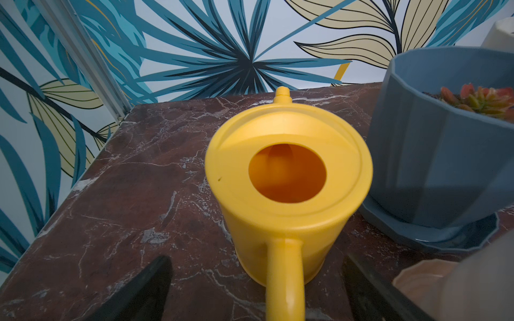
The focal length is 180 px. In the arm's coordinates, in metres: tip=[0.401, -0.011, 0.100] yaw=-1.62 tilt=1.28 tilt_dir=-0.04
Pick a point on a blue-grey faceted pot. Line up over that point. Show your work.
Blue-grey faceted pot: pixel (445, 155)
Spot straight below the gripper: (260, 300)
Error right in the image ≈ 0.126 m
Error up in the image ≈ 0.054 m
Image right, in the arm's axes = (cos(yaw), sin(yaw)) = (cos(-1.62), sin(-1.62)) = (-0.049, -0.999)
Image up, in the arm's axes = (-sin(yaw), cos(yaw)) = (0.999, -0.049)
Move = error right × image right + error up × image up = 0.126 × (-0.049, -0.999) + 0.054 × (0.999, -0.049) = (0.048, -0.129) m
Target = tip + move = (0.401, -0.011) + (0.048, -0.129) = (0.449, -0.140) m
Length of the move = √(0.048² + (-0.129)²) = 0.138 m
Lined up before the move (within 0.02 m)? 0.138 ≥ 0.02, so no
